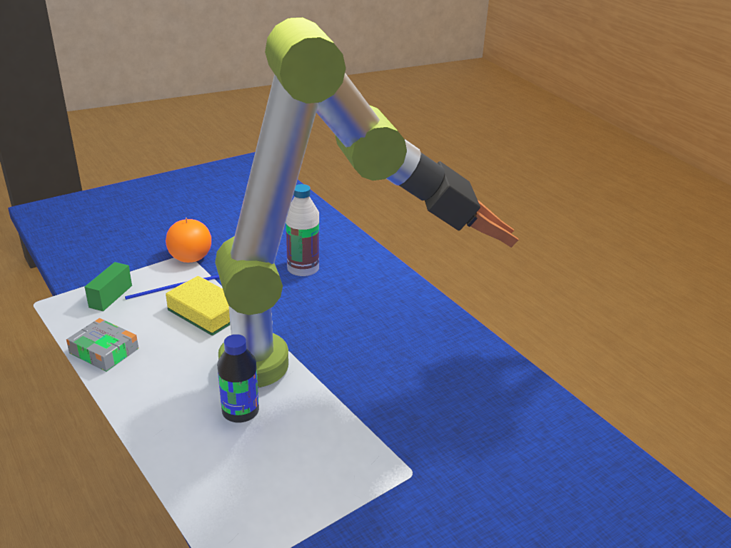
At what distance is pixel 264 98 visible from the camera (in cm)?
457.7

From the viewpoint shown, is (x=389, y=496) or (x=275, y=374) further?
(x=275, y=374)

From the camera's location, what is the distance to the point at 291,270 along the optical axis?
1409 mm

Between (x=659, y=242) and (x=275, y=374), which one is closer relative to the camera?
(x=275, y=374)

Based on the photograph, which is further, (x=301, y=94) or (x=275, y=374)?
(x=275, y=374)

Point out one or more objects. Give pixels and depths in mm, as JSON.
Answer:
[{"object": "box", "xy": [102, 344], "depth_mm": 1174}, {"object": "sponge", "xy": [200, 305], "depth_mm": 1258}]

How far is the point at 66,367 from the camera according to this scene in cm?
245.5

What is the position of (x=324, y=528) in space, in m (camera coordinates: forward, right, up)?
(0.934, -0.051, -0.314)

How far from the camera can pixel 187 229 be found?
4.562 ft

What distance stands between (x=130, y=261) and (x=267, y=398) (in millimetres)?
475

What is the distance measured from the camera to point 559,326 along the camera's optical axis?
2.73 m

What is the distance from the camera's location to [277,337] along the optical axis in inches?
46.94

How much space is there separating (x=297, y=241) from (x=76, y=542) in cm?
109.0

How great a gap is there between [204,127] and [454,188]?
3298 mm

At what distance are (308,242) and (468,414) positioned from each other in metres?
0.45

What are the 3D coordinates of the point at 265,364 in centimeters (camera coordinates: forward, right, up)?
(113.6, -15.0, -13.7)

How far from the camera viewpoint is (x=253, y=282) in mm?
1047

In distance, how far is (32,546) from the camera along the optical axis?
188.7 centimetres
